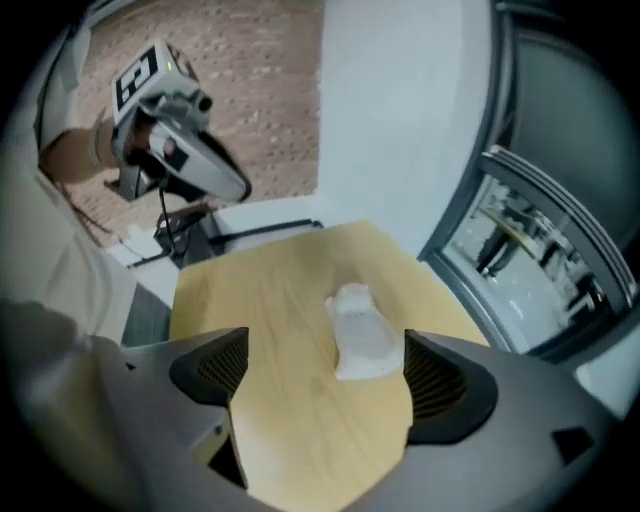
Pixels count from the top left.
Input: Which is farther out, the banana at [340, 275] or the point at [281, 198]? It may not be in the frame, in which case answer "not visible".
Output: not visible
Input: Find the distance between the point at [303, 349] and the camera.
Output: 0.238 m
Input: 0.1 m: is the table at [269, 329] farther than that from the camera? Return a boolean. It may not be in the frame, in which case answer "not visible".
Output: true
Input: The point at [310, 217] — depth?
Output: 1.687 m
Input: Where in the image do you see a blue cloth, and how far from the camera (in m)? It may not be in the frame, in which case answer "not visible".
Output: not visible
